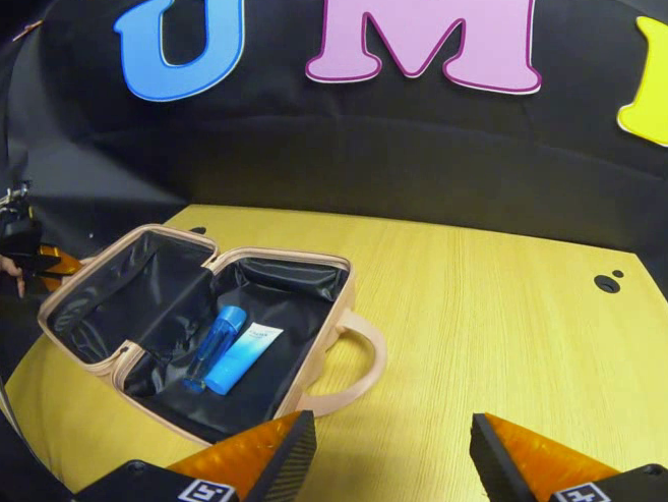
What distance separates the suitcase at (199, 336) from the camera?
43.2 centimeters.
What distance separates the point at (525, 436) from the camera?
9.1 centimeters.
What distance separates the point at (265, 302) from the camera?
48.6 centimeters.
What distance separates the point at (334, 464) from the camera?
26.7 centimeters.
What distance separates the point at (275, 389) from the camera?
36.0 centimeters.
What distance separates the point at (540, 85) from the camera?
36.6 centimeters.
